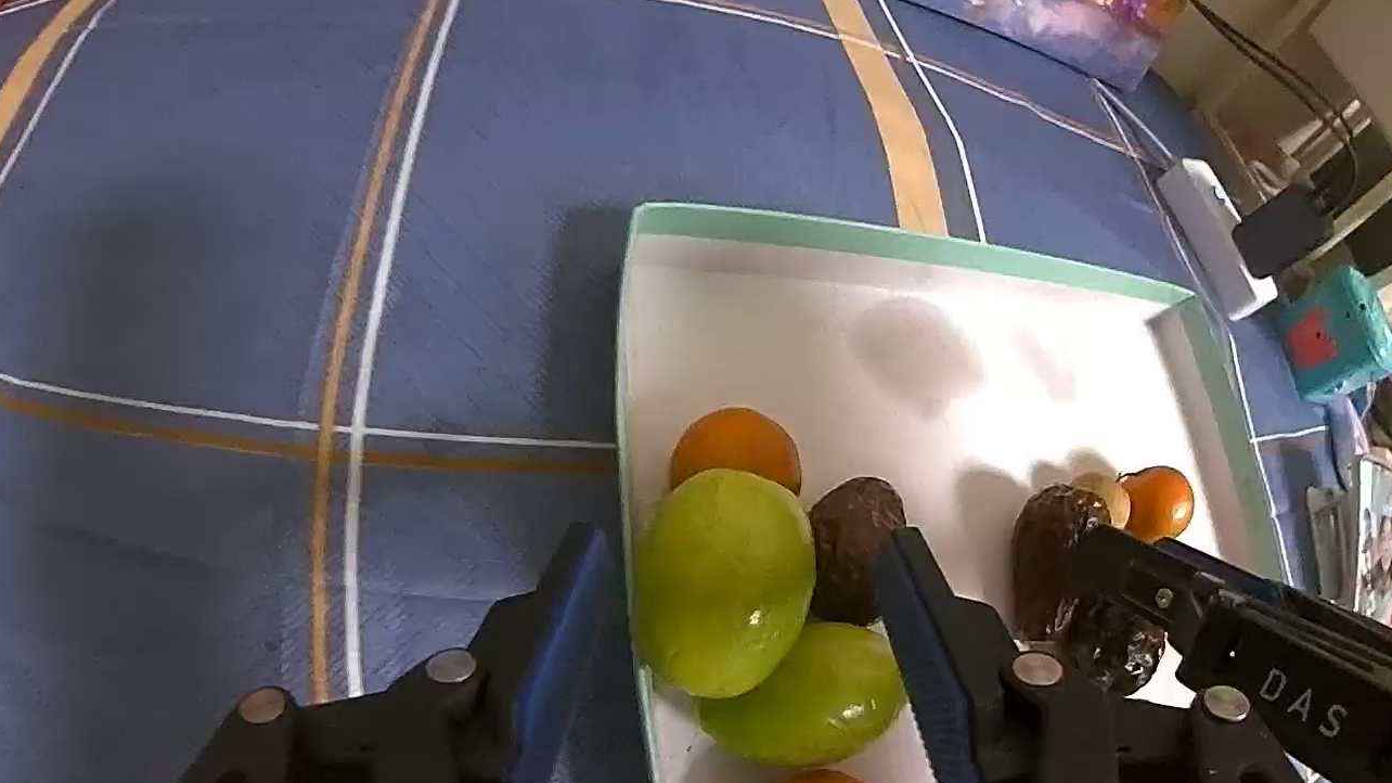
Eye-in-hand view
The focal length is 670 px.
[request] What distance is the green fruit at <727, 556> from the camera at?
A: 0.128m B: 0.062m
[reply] A
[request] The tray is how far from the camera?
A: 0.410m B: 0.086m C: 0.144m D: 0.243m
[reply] D
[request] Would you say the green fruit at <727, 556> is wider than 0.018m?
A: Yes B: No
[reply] A
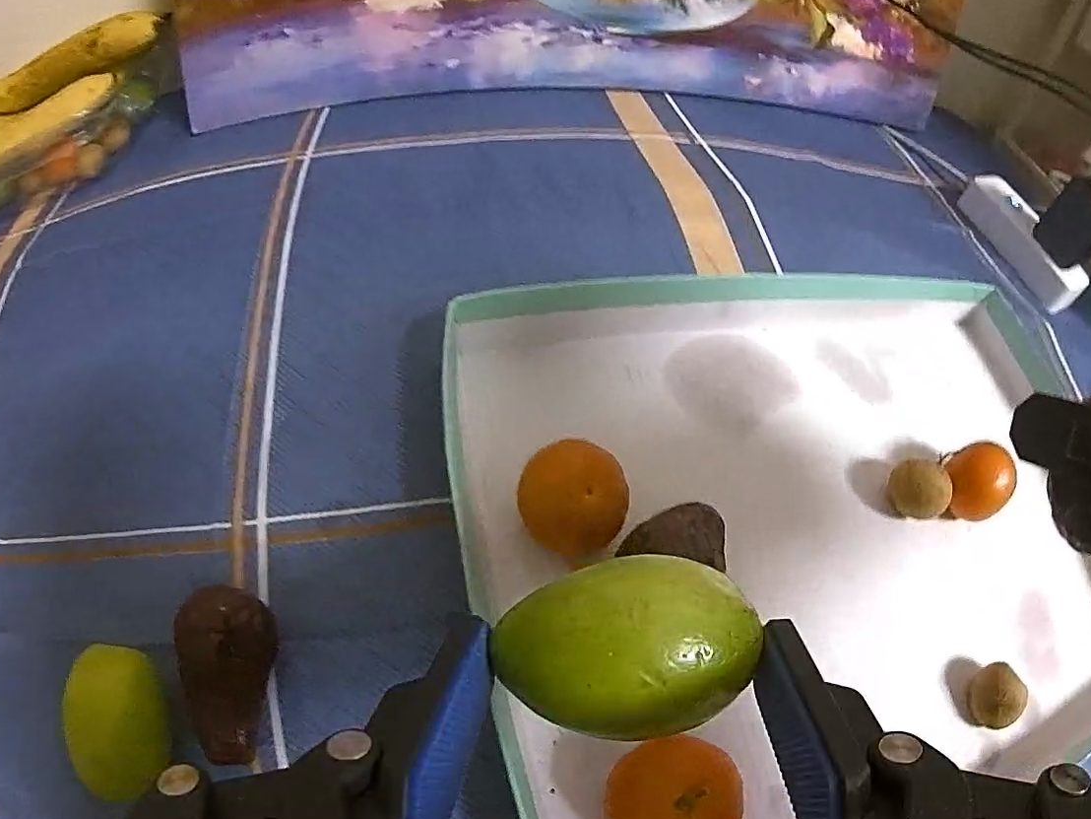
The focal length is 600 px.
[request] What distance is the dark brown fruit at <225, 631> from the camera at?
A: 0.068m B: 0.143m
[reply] B
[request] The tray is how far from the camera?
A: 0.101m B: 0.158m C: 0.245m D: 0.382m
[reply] C
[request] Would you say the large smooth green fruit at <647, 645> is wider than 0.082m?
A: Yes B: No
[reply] B
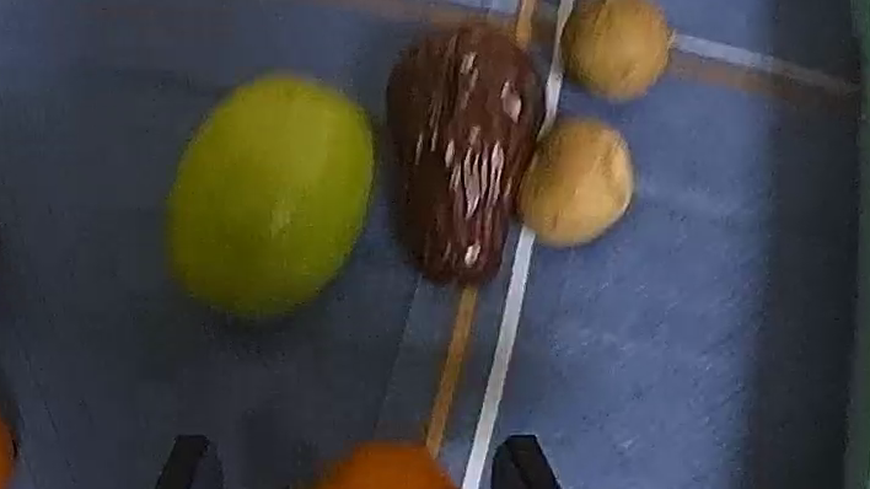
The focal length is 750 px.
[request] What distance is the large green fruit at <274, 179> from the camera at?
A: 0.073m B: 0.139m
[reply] B
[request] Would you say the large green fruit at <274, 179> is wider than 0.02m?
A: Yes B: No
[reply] A
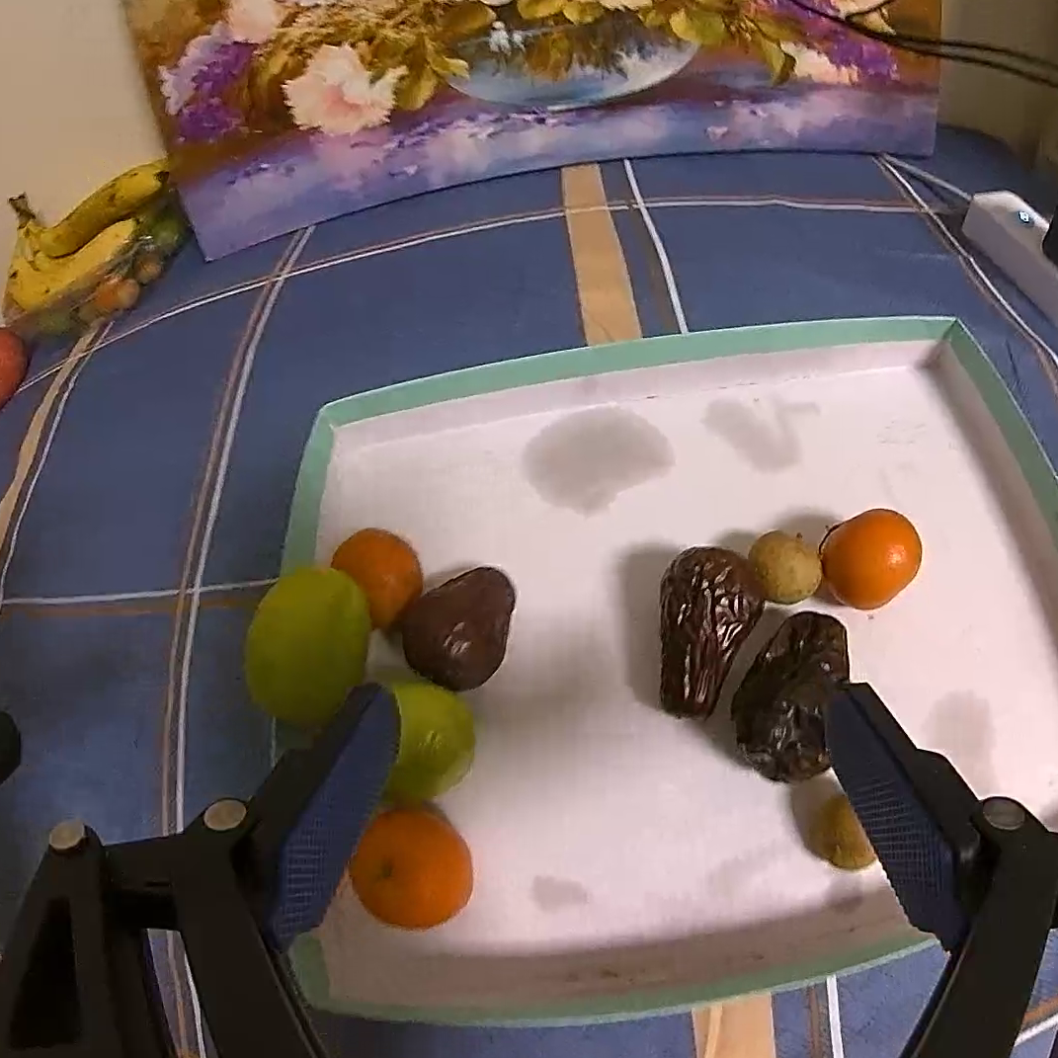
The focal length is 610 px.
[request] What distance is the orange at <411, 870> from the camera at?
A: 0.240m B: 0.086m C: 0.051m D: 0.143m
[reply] D
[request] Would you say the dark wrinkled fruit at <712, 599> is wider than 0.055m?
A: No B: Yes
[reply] A
